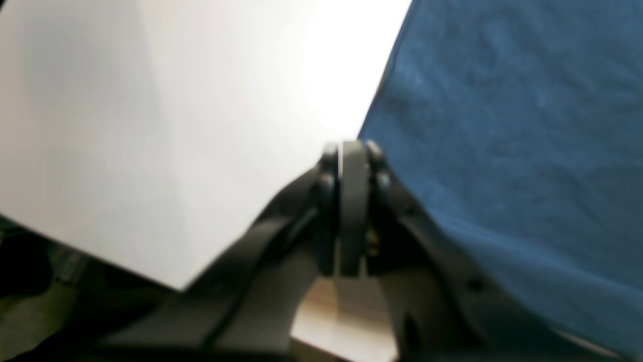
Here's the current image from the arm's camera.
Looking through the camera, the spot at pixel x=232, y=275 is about 6.5 cm away.
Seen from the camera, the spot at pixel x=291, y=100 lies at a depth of 19.7 cm.
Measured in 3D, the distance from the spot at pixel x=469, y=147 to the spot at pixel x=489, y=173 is 2.2 cm.
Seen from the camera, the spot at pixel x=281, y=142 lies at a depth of 19.6 cm.
